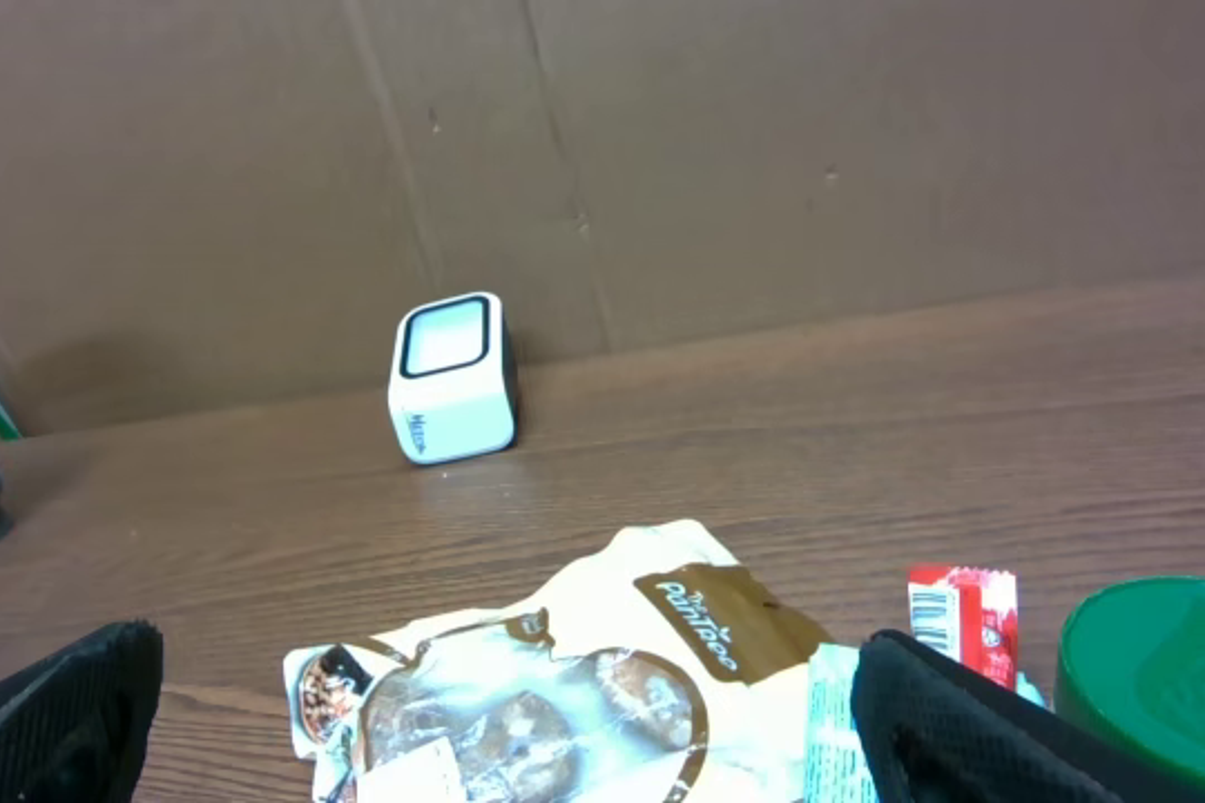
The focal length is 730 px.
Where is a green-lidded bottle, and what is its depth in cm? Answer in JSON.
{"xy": [1145, 650], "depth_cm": 17.6}
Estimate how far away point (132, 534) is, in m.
0.592
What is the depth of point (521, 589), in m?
0.393
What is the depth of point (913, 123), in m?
0.499
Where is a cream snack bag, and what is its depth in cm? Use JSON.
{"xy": [614, 690], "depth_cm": 28.8}
